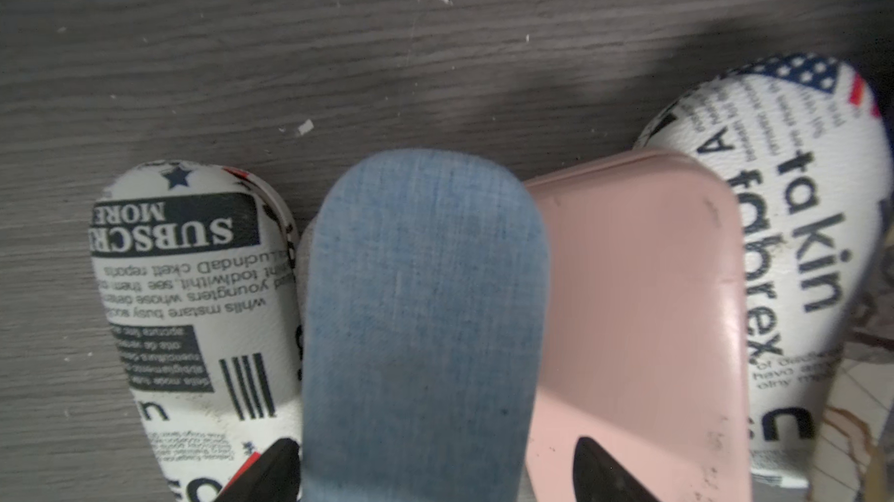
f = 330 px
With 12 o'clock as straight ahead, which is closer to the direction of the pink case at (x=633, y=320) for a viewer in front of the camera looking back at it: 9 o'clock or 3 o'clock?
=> 9 o'clock
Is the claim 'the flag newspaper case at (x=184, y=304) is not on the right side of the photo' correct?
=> Yes
